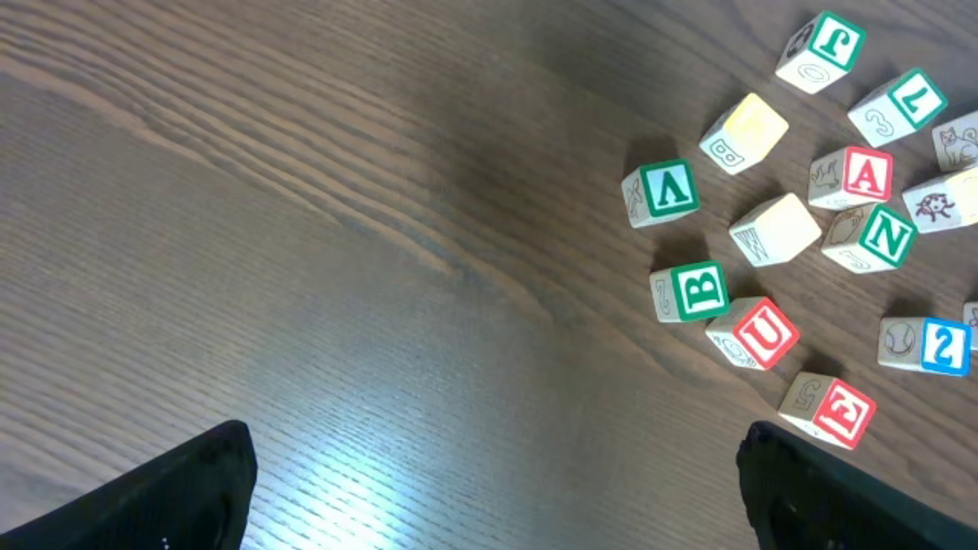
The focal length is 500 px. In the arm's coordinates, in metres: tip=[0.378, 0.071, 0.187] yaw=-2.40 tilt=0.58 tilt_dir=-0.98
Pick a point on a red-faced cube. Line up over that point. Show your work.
Red-faced cube: at (755, 335)
Going straight down, the gripper lands at: (455, 373)
Gap right in the picture ≈ 0.164 m
Gap up in the picture ≈ 0.023 m
Picture right, in the arm's axes = (cos(yaw), sin(yaw)) = (cos(-2.40), sin(-2.40)) = (-0.737, -0.675)
Picture up, in the arm's axes = (-sin(yaw), cos(yaw)) = (0.675, -0.737)
Move = gap right × picture right + gap up × picture up = 0.164 × (-0.737, -0.675) + 0.023 × (0.675, -0.737) = (-0.105, -0.128) m
Goal = tip + move = (0.378, 0.071) + (-0.105, -0.128) = (0.273, -0.057) m
Distance to move = √((-0.105)² + (-0.128)²) = 0.166 m
Lined up to begin with (within 0.02 m)? 0.166 ≥ 0.02, so no
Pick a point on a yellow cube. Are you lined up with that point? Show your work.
Yellow cube: at (738, 142)
Going straight down, the gripper lands at: (455, 373)
Gap right in the picture ≈ 0.159 m
Gap up in the picture ≈ 0.134 m
Picture right, in the arm's axes = (cos(yaw), sin(yaw)) = (cos(-2.40), sin(-2.40)) = (-0.737, -0.675)
Picture up, in the arm's axes = (-sin(yaw), cos(yaw)) = (0.675, -0.737)
Move = gap right × picture right + gap up × picture up = 0.159 × (-0.737, -0.675) + 0.134 × (0.675, -0.737) = (-0.027, -0.206) m
Goal = tip + move = (0.378, 0.071) + (-0.027, -0.206) = (0.351, -0.135) m
Distance to move = √((-0.027)² + (-0.206)²) = 0.208 m
Lined up (within 0.02 m)? 0.208 ≥ 0.02, so no
